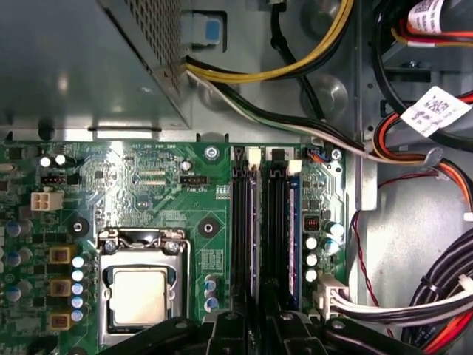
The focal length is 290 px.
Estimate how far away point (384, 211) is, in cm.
18.8
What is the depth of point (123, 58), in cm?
7.7
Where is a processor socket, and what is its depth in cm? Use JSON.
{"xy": [138, 297], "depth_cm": 16.3}
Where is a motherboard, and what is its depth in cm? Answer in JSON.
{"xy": [122, 233], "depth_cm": 16.7}
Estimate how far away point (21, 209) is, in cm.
16.6
